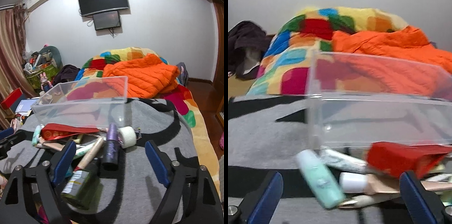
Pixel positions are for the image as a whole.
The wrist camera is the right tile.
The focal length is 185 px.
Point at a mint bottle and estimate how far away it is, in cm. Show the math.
Position in the image: (320, 179)
Endpoints: (308, 185), (331, 171)
Apparent span = sqrt((331 - 308)**2 + (185 - 171)**2) = 27 px
Actual span ~ 2.7 cm
Depth = focal length * actual span / apparent span = 185 * 2.7 / 27 = 18.5 cm
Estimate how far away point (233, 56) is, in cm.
78.2
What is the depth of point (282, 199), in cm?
16.5
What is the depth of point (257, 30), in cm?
84.4
